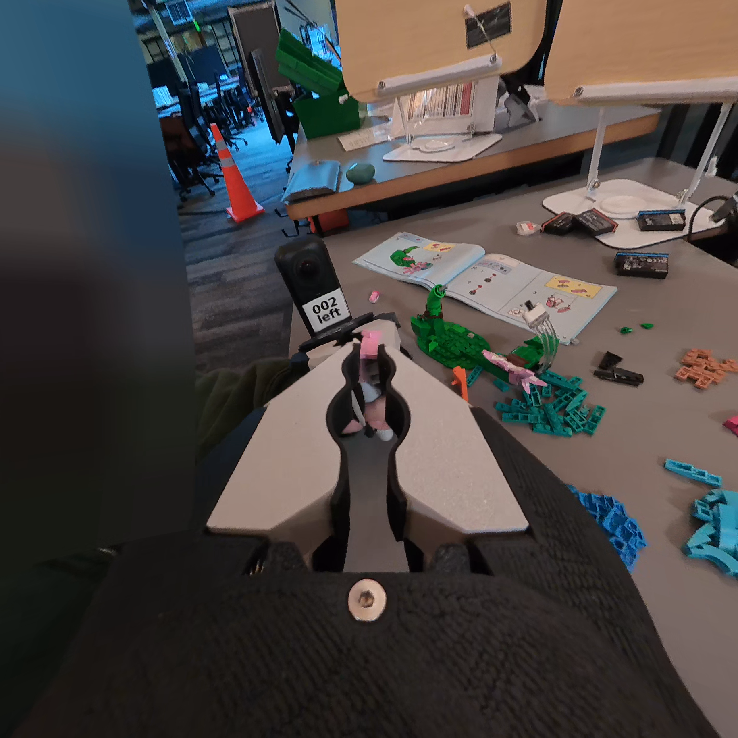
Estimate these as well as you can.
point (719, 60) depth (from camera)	0.382 m
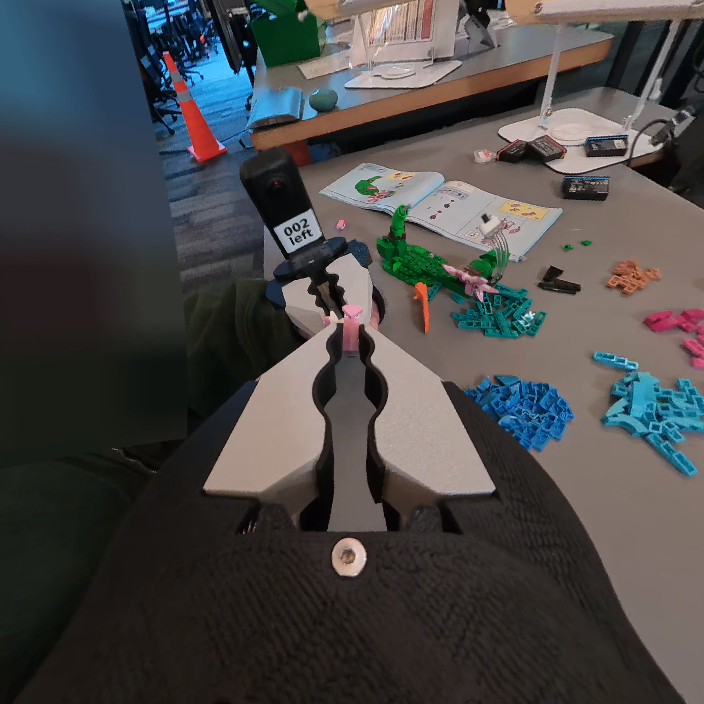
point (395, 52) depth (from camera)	0.692 m
